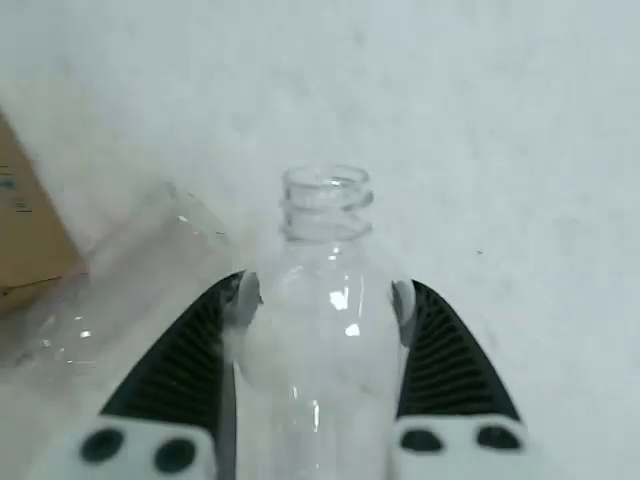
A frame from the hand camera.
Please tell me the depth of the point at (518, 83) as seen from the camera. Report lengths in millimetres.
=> around 216 millimeters
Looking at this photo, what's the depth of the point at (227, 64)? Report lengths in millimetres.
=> around 227 millimeters
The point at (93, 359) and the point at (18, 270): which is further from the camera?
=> the point at (93, 359)
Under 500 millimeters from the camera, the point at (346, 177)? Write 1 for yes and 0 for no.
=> 1
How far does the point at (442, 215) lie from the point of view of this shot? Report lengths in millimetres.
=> around 220 millimeters
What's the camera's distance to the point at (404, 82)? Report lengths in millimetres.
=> around 220 millimeters
